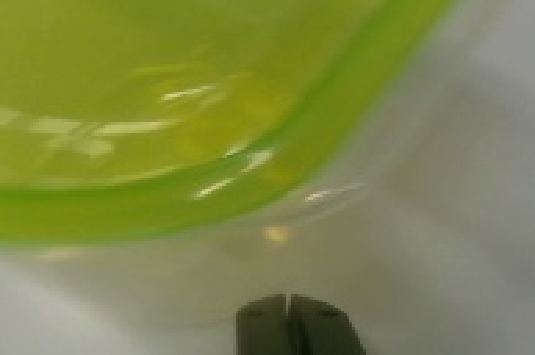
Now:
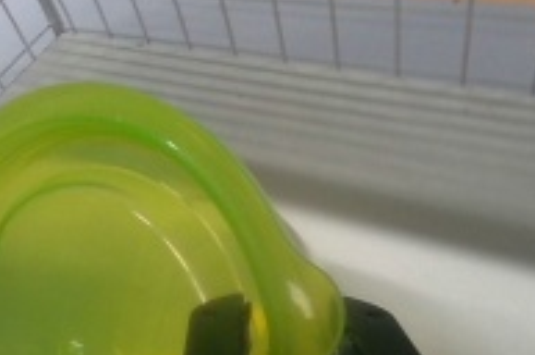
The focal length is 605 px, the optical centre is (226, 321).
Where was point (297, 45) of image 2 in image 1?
out of view
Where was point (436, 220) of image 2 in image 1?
out of view
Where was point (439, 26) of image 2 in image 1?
out of view
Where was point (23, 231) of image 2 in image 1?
out of view
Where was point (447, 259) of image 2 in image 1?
out of view
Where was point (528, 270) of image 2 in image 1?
out of view
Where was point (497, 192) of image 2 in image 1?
out of view
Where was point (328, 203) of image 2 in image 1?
out of view
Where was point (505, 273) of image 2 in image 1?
out of view
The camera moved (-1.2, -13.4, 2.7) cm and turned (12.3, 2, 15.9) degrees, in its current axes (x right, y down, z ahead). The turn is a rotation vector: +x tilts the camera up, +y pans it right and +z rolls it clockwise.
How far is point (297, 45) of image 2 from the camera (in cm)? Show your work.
Same point in image 1: out of view, so can't triangulate
Depth ≈ 26.5 cm
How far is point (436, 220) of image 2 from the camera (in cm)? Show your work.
Same point in image 1: out of view, so can't triangulate
Depth ≈ 19.5 cm
